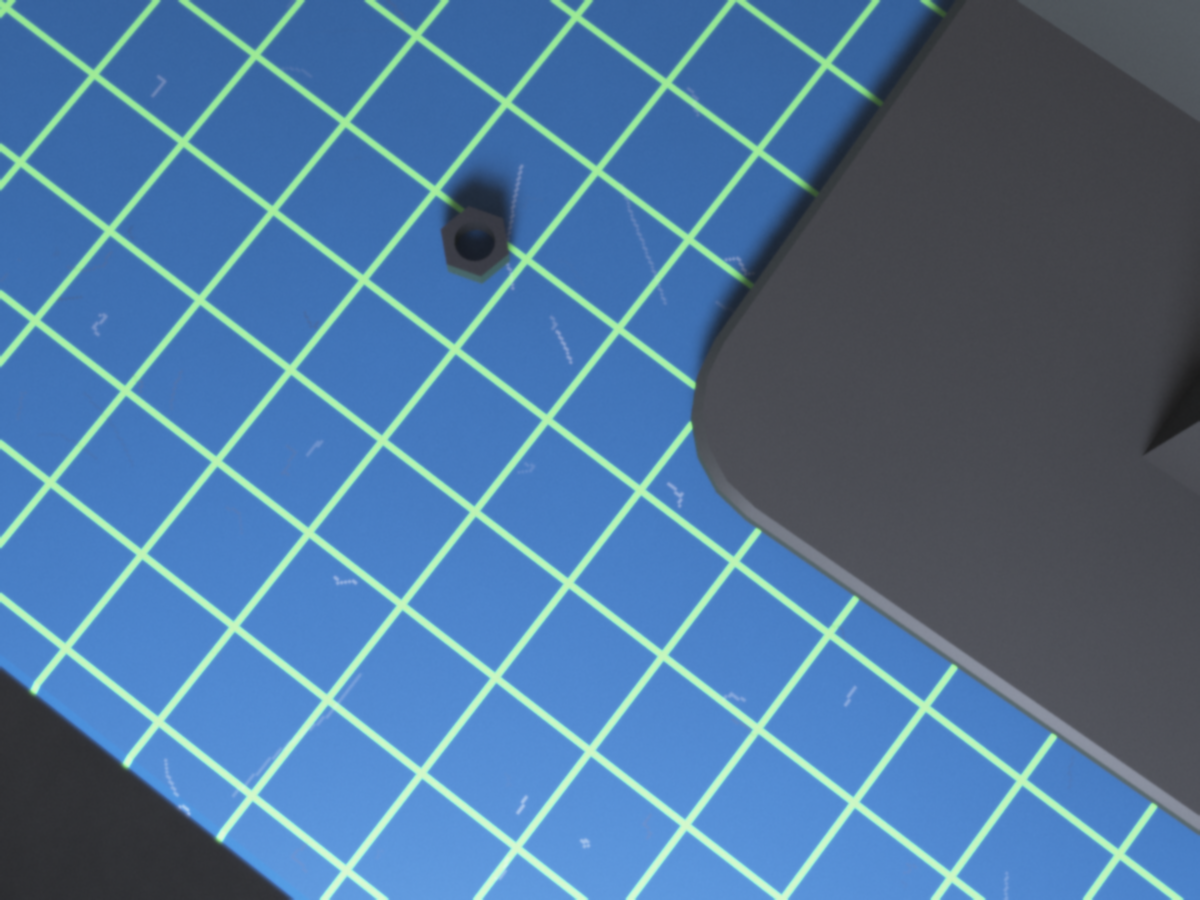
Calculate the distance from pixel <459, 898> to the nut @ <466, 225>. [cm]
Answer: 13.4 cm
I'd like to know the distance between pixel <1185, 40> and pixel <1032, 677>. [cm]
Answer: 14.3 cm
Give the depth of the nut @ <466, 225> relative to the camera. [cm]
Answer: 45.0 cm
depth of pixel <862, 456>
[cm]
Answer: 43.9 cm
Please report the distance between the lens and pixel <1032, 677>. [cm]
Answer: 43.2 cm
